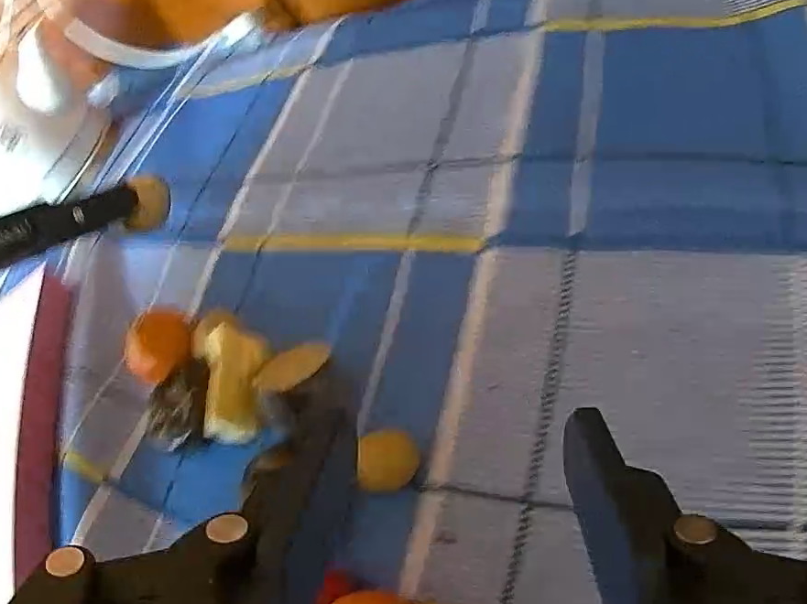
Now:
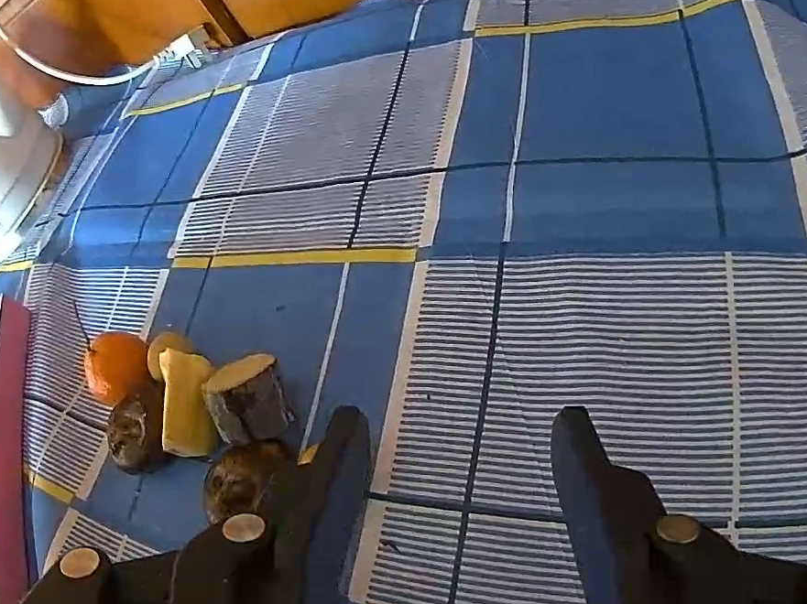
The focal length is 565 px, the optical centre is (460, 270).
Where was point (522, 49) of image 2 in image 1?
[590, 45]
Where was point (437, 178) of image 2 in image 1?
[501, 170]
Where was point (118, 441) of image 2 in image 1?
[159, 420]
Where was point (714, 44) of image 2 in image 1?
[779, 48]
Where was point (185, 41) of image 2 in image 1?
[242, 22]
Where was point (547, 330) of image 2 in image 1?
[612, 327]
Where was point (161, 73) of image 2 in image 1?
[216, 53]
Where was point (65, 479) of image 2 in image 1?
[99, 456]
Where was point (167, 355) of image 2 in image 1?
[216, 333]
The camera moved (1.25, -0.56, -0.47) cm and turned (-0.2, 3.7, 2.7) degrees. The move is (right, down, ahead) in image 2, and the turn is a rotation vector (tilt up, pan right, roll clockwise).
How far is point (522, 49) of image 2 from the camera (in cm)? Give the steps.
Same point in image 1: (590, 45)
Lens distortion: too large to triangulate
Depth by eye ≈ 30.5 cm
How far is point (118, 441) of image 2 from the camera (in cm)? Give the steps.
Same point in image 1: (159, 420)
Lens distortion: too large to triangulate
Depth by eye ≈ 22.9 cm
